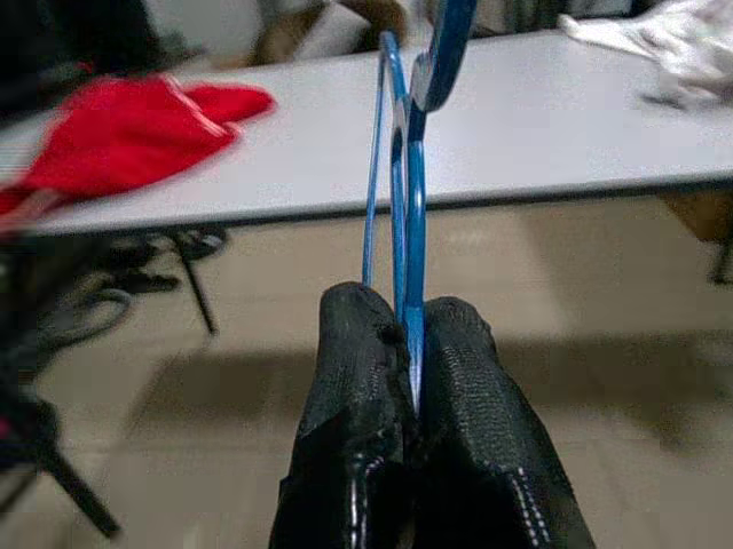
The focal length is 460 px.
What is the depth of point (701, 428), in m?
0.87
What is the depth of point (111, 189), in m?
0.44
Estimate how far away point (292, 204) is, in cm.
38.5
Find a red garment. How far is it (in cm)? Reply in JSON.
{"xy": [125, 133], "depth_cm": 48.5}
